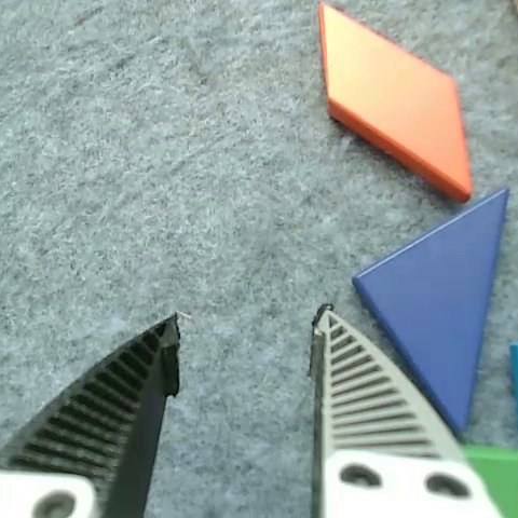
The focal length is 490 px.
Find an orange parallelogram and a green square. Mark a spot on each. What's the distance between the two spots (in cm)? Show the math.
Orange parallelogram: at (392, 97), depth ≈ 14.0 cm
Green square: at (500, 466), depth ≈ 11.6 cm
Offset in the image plane ≈ 9.7 cm
Depth offset = 14.0 − 11.6 = 2.4 cm
Distance = √(offset in the image plane² + depth offset²) = √(9.7² + 2.4²) = 10.0 cm
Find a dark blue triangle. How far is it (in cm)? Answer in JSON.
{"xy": [427, 291], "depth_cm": 12.8}
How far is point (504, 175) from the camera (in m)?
0.138
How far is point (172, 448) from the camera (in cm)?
14.5
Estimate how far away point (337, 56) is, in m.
0.146
